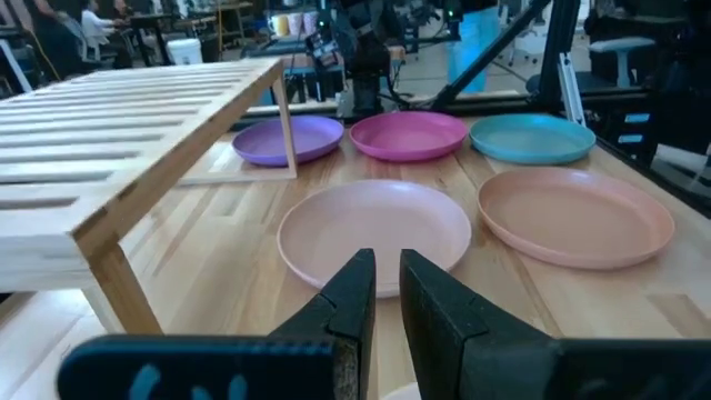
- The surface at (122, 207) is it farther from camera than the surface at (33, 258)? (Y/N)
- Y
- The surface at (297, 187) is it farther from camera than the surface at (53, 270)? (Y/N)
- Y
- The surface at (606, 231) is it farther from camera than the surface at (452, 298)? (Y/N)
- Y
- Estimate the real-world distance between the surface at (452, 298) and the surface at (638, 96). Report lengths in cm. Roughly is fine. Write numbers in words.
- Eighty-seven centimetres
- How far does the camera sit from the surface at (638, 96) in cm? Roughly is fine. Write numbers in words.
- Seventy-one centimetres
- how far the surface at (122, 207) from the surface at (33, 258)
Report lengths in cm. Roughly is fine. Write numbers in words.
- Four centimetres
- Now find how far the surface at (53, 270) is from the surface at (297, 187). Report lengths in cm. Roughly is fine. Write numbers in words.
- Thirty-eight centimetres
